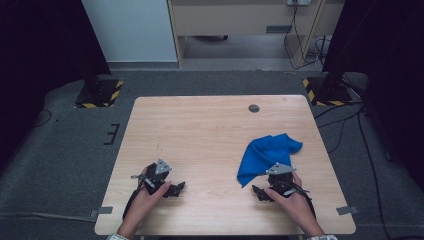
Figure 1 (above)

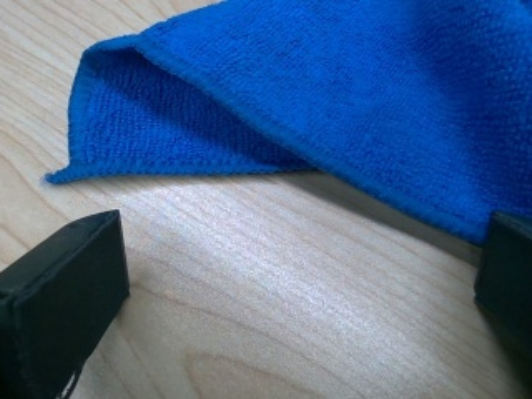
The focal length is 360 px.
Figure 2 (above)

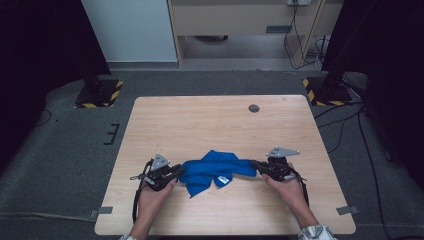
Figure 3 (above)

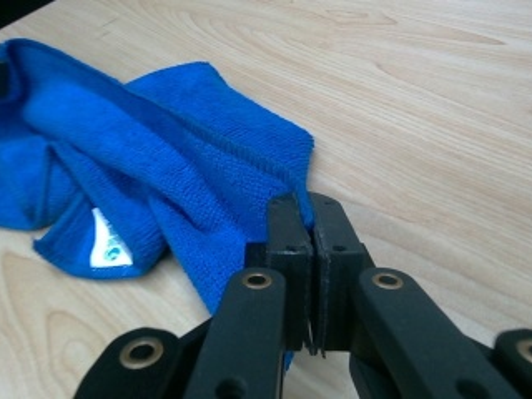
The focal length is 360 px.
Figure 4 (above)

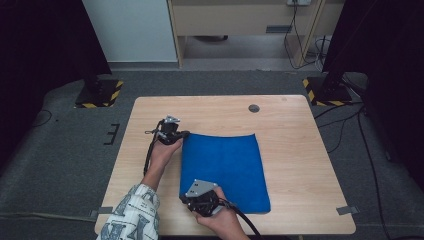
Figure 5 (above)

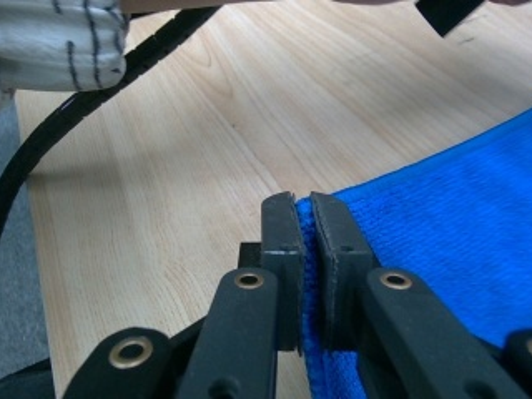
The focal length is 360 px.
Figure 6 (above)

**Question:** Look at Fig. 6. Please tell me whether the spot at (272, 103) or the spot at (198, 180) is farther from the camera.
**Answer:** spot at (272, 103)

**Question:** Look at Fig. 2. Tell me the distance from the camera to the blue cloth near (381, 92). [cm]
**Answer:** 11.3

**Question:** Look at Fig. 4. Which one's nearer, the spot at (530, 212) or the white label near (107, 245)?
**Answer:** spot at (530, 212)

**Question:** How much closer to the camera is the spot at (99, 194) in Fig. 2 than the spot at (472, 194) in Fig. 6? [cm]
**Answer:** 6.3

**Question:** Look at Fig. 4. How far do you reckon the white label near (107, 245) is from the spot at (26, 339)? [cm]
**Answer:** 5.2

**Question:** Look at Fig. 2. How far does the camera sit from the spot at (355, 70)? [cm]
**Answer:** 11.6

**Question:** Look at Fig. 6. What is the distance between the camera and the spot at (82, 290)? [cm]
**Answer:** 15.7

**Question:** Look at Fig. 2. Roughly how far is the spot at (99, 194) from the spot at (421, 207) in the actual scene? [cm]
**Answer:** 9.2

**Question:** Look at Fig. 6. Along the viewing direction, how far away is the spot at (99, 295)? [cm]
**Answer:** 15.6

